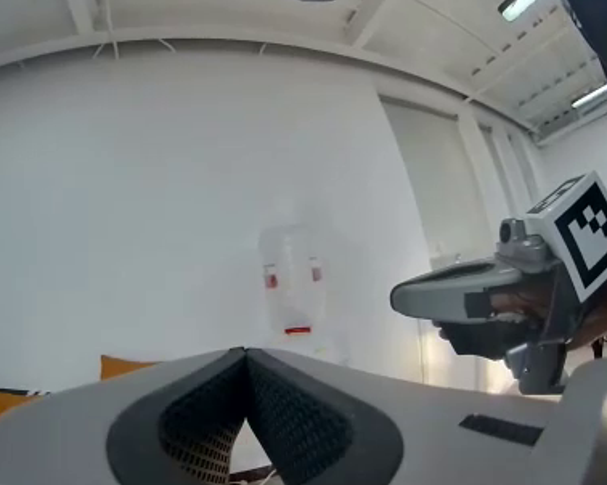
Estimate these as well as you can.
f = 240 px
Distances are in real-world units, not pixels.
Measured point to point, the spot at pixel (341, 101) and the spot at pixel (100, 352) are eight feet apart.
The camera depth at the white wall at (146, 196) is four feet.
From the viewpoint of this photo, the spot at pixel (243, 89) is five feet away.
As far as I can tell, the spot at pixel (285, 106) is five feet from the camera.
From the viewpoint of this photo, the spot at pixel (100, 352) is three feet away.
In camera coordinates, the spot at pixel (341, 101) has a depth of six feet.
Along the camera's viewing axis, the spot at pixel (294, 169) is five feet out.
